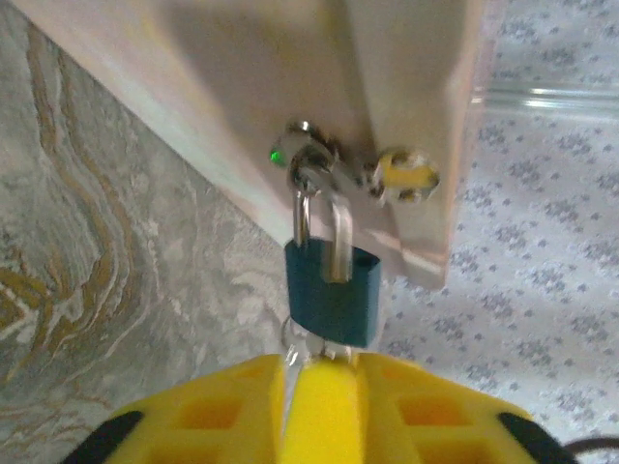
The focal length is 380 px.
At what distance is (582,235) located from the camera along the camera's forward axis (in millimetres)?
597

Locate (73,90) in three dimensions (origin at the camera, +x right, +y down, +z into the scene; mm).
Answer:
(-56, -33, 88)

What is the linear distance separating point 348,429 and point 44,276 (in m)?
0.085

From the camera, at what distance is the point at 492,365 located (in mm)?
599

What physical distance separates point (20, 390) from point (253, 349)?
0.119m

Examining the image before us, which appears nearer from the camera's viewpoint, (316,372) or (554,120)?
(316,372)

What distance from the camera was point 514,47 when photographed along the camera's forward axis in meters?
0.572

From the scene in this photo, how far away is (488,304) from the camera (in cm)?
62.1

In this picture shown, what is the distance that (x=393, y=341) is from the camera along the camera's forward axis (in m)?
0.655

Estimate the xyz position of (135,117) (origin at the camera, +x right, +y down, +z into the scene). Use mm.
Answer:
(-50, -32, 105)

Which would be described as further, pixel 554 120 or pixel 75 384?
pixel 554 120

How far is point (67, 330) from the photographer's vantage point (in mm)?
99

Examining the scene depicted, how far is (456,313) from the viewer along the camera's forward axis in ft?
2.076

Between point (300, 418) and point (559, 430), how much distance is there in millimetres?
633

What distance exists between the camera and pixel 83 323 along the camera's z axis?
103 mm

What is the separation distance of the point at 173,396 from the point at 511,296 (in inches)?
25.53

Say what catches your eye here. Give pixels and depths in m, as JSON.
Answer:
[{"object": "tabletop", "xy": [88, 291], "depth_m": 0.103}]

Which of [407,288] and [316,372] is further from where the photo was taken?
[407,288]
